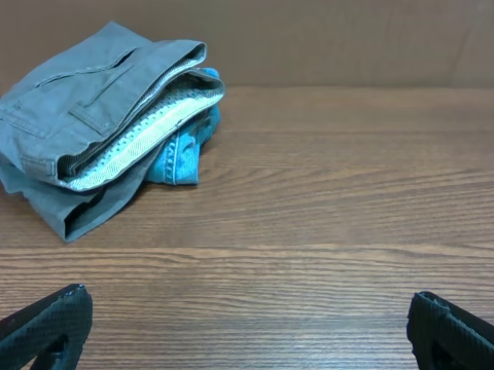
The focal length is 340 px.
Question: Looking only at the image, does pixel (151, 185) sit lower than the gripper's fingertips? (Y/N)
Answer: N

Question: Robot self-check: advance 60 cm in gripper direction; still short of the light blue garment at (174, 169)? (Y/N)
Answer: N

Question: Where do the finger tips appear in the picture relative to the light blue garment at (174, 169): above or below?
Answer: below

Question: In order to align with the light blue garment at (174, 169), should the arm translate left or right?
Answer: left

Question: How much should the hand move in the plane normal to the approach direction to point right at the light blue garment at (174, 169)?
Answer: left by 8.5 cm, down by 7.1 cm

